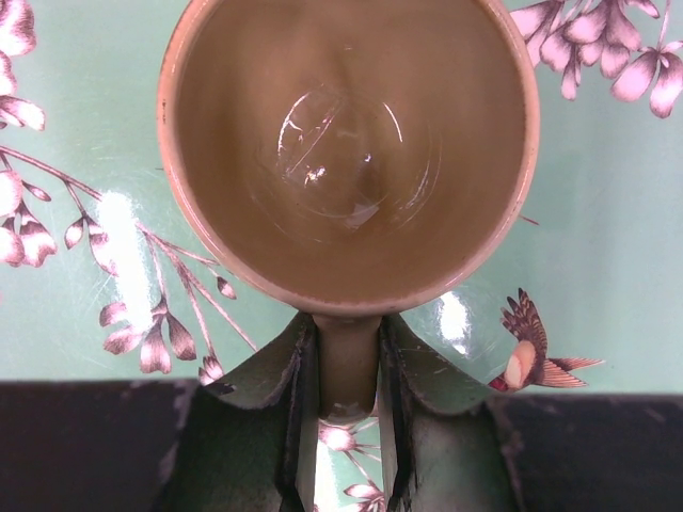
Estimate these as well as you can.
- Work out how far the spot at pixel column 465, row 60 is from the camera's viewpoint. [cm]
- approximately 10.4 centimetres
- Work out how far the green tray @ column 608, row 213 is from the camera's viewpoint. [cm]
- approximately 19.1 centimetres
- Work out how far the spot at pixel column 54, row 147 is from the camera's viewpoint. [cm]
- approximately 17.1 centimetres
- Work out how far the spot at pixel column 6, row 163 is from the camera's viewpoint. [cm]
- approximately 17.1 centimetres
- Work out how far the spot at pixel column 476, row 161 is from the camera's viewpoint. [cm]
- approximately 11.0 centimetres
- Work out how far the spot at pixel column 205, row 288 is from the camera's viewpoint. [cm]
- approximately 18.5 centimetres
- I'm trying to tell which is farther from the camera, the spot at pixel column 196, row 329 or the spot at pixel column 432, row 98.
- the spot at pixel column 196, row 329
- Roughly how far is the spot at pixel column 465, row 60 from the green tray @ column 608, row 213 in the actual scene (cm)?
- approximately 13.0 centimetres
